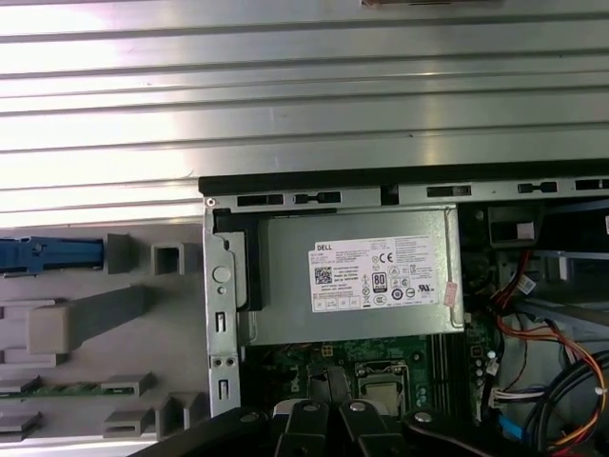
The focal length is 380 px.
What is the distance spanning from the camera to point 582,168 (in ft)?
0.730

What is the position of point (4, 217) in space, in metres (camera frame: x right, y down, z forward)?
(-0.308, -0.016, 0.382)

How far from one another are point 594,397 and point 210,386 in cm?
40.2

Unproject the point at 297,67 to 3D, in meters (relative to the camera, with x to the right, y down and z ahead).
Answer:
(-0.008, -0.174, 0.394)

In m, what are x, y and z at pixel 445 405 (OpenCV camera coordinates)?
(0.137, 0.167, 0.363)

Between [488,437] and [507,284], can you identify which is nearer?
[488,437]

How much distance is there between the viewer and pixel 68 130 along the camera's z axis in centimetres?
38.6

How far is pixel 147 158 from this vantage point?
38.7 cm

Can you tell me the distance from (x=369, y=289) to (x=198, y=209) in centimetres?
22.5

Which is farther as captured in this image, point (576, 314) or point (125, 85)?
point (125, 85)

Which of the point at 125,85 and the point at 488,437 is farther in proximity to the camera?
the point at 125,85

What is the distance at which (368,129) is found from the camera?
0.394 m

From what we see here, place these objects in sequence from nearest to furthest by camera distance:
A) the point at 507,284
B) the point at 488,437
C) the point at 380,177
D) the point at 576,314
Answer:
the point at 488,437 < the point at 380,177 < the point at 576,314 < the point at 507,284

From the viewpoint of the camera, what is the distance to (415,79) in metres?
0.397

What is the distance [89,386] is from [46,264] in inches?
6.28

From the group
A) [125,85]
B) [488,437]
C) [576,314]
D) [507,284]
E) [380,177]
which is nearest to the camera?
[488,437]

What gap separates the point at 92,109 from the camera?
387 mm

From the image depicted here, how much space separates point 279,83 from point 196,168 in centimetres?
12.4

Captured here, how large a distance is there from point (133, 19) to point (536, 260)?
48.3 cm

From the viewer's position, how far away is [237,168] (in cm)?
38.9

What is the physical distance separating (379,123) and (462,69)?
0.354 ft

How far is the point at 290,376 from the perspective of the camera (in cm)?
36.3

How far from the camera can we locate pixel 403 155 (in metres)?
0.394
